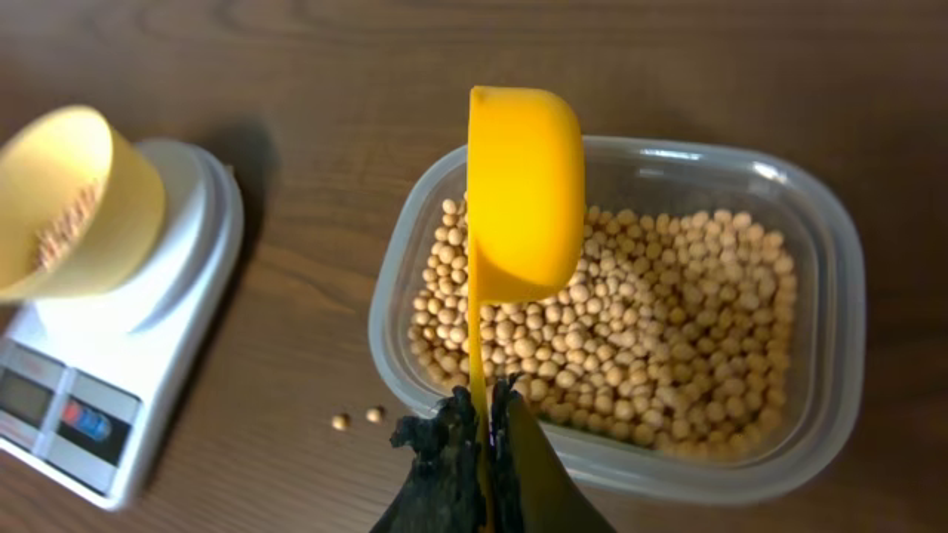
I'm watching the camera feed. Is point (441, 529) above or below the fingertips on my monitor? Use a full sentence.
In the 2D image, point (441, 529) is below the fingertips.
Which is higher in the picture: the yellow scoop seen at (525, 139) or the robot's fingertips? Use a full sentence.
In the picture, the yellow scoop seen at (525, 139) appears higher than the robot's fingertips.
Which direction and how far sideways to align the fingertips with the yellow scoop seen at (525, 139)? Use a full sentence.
Lining my fingers up with the yellow scoop seen at (525, 139) takes a sideways move of 1.3 centimetres to the right.
